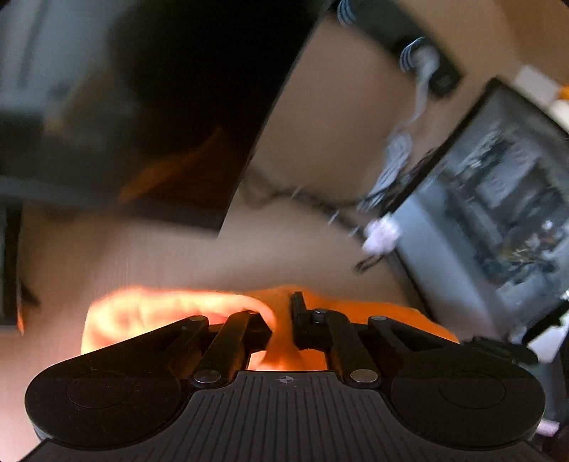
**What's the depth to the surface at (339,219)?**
0.492 m.

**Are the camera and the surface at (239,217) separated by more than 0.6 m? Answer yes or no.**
No.

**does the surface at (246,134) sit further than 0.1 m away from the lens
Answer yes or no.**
Yes.

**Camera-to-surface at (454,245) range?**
0.385 m.

